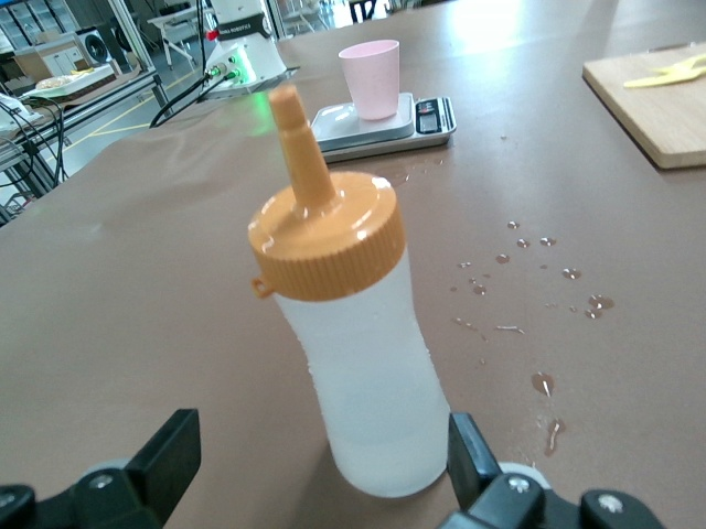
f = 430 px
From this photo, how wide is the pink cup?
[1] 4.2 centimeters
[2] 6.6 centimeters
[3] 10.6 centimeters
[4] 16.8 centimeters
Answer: [2]
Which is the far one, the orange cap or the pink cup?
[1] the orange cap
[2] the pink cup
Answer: [2]
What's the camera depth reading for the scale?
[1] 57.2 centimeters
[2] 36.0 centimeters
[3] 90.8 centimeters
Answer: [1]
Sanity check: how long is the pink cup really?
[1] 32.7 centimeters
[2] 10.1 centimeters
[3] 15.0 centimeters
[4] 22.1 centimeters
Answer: [2]
